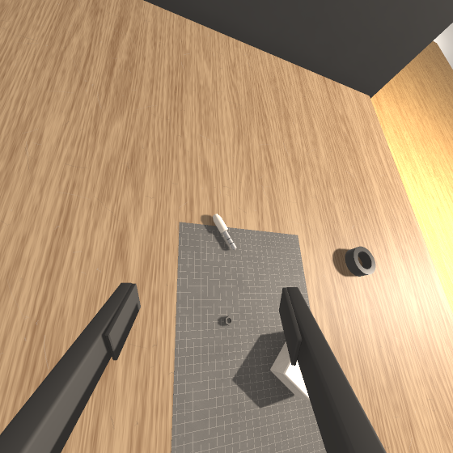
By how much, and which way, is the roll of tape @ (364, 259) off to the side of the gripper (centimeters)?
Right: 25.6 cm

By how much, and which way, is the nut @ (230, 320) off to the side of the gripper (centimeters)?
Right: 1.4 cm

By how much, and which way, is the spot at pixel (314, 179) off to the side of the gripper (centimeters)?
Right: 17.9 cm

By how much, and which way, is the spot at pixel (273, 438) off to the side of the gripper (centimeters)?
Right: 6.4 cm

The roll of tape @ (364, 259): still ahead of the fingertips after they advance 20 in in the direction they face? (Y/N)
N

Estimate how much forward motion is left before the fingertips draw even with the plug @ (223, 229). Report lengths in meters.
~0.188 m

